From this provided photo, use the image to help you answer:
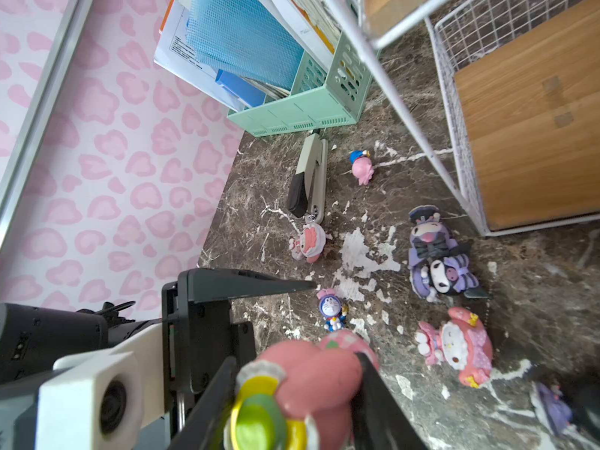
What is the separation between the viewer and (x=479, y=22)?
325mm

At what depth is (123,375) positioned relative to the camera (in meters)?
0.107

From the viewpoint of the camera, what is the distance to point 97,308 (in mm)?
623

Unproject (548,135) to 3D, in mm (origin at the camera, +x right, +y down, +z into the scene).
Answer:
(227, -76, 237)

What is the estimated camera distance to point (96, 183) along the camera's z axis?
0.568m

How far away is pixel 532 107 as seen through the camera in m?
0.251

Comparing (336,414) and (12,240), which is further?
(12,240)

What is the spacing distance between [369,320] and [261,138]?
48.4 centimetres

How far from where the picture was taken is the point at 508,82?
10.67 inches

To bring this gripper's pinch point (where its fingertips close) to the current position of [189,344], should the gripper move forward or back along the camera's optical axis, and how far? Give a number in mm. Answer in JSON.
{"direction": "forward", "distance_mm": 60}

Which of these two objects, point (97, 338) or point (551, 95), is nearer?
point (97, 338)

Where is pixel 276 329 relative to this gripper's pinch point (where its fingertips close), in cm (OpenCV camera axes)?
(-3.9, 11.5, 33.3)

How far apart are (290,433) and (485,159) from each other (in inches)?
11.82

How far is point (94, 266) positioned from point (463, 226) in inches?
29.81

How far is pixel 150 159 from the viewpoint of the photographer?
62.5 cm

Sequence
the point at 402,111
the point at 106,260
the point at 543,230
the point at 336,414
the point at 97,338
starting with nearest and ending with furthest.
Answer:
1. the point at 336,414
2. the point at 402,111
3. the point at 97,338
4. the point at 543,230
5. the point at 106,260

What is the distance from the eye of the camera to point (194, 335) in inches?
6.28

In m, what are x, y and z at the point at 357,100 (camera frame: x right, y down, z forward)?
(0.094, -0.189, 0.413)

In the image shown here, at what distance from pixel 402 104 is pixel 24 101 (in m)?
0.699

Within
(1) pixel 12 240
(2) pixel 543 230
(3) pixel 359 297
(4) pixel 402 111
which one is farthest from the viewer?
(1) pixel 12 240

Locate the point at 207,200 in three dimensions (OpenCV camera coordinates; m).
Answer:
(-0.274, -0.068, 0.738)

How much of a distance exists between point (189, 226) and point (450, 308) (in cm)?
67.1

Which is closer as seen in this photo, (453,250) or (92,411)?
(92,411)

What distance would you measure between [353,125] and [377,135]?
2.21 inches

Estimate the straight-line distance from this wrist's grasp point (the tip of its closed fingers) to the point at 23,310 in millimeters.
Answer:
182

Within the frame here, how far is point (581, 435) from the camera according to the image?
18.9 cm

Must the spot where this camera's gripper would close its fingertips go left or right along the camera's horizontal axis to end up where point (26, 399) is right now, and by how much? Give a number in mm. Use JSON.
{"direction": "left", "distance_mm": 94}
